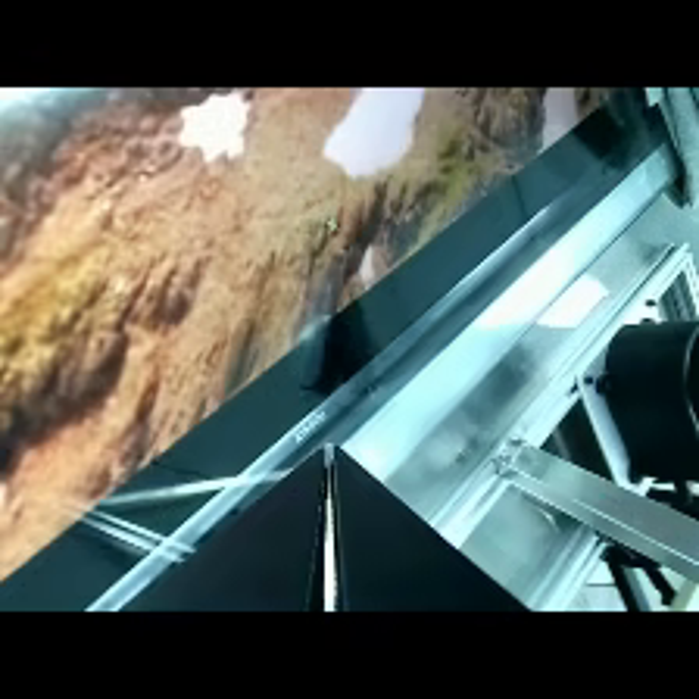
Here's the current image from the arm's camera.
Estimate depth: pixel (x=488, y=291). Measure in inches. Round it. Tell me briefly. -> Pixel (x=488, y=291) has a depth from the camera of 24 in.
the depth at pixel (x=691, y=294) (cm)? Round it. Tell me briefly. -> The estimated depth of pixel (x=691, y=294) from the camera is 77 cm.
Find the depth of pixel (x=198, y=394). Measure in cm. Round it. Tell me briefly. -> Along the camera's viewing axis, pixel (x=198, y=394) is 44 cm out.
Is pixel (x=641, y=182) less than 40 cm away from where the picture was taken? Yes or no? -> no
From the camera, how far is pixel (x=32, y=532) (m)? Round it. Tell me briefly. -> Pixel (x=32, y=532) is at a depth of 0.38 m.
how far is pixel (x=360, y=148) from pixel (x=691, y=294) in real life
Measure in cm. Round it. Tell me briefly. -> Pixel (x=691, y=294) and pixel (x=360, y=148) are 44 cm apart.
